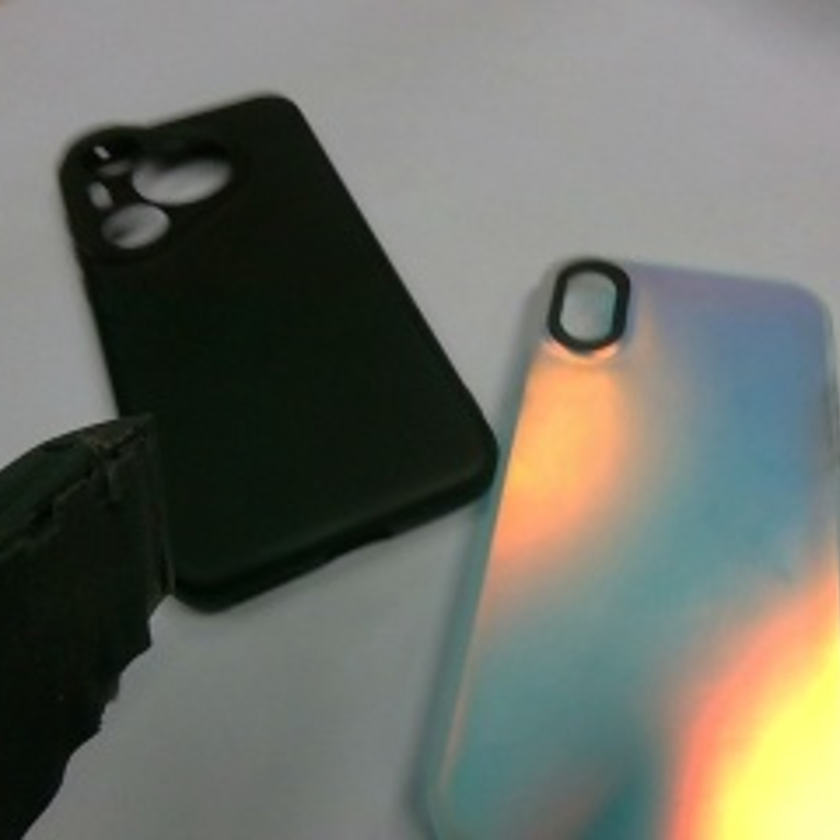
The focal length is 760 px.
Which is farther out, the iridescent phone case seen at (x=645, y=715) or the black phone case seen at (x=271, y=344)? the black phone case
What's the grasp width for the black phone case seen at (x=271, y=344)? approximately 75 mm
